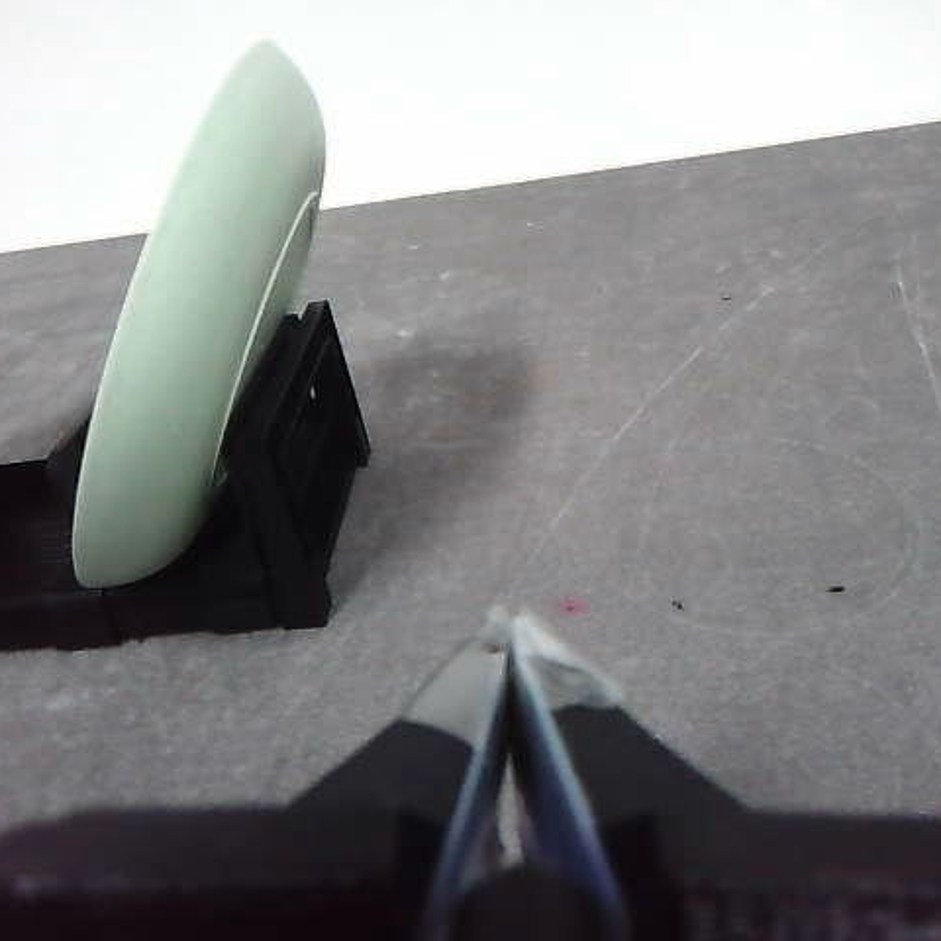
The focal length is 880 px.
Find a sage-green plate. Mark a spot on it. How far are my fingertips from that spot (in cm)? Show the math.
Where the fingertips would meet: at (510, 638), depth ≈ 13.4 cm
Sage-green plate: at (214, 283), depth ≈ 23.9 cm
Ahead = object depth − fingertip depth = 23.9 − 13.4 = 10.5 cm
Right of the fingertips ≈ -8.0 cm
Down from the fingertips ≈ -7.6 cm
Straight-line distance = √(ahead² + right² + down²) = √(10.5² + (-8.0)² + (-7.6)²) = 15.2 cm
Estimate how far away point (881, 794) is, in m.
0.233
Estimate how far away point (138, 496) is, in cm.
24.9
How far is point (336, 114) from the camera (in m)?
0.718
